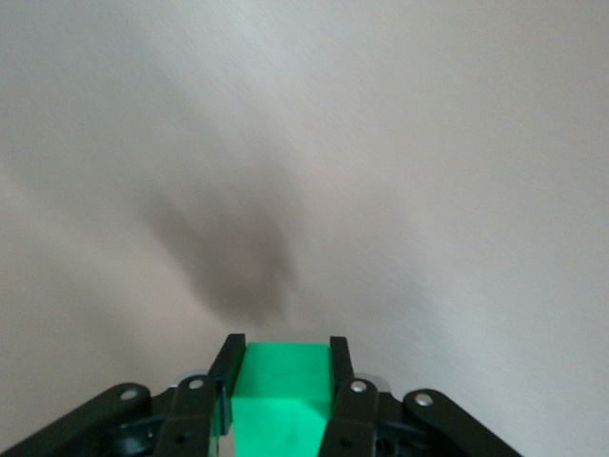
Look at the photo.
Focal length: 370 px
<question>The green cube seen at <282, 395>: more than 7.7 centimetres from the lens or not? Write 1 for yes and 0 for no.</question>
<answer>1</answer>
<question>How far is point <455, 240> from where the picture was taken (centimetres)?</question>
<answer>From the viewpoint of this photo, point <455, 240> is 19.4 centimetres away.</answer>
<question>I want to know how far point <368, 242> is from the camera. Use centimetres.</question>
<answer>Point <368, 242> lies at roughly 19.4 centimetres from the camera.</answer>
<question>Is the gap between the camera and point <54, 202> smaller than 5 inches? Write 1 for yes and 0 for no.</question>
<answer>0</answer>
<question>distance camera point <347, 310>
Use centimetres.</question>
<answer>Along the camera's viewing axis, point <347, 310> is 20.2 centimetres out.</answer>
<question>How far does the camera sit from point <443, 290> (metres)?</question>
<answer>Point <443, 290> sits 0.200 metres from the camera.</answer>
